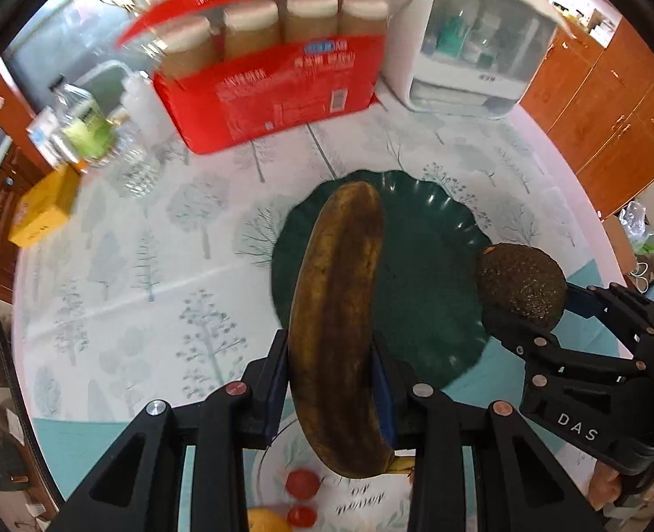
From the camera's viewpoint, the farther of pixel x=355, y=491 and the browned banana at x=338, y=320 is pixel x=355, y=491.
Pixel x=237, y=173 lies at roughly thirty-two centimetres from the camera.
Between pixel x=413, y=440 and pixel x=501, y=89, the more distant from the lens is pixel x=501, y=89.
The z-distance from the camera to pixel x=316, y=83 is twenty-eight centimetres.
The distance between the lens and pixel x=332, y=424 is nine centimetres.
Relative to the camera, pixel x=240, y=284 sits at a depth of twenty-seven centimetres.
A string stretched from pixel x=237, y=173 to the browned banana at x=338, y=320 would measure twenty-nine centimetres.
